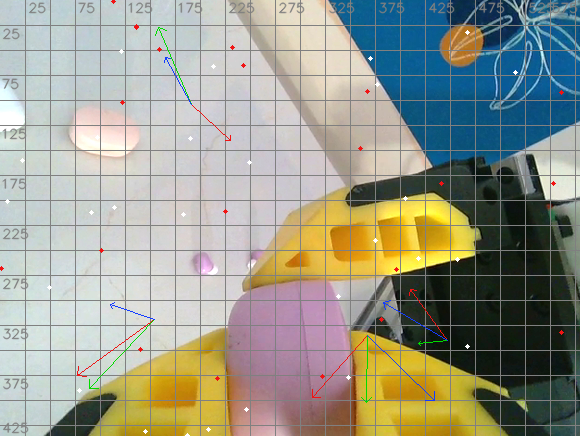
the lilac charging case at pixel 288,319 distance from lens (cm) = 7.4
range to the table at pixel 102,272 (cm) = 30.2
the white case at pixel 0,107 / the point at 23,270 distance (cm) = 13.0
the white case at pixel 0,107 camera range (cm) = 28.0
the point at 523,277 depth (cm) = 11.1
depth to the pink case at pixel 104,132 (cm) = 33.1
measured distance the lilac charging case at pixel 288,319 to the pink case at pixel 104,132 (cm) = 32.4
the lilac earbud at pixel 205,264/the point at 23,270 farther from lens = lilac earbud at pixel 205,264
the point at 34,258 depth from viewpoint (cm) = 27.2
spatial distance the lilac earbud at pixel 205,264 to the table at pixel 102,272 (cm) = 9.5
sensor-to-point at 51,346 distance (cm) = 25.6
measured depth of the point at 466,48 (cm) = 56.3
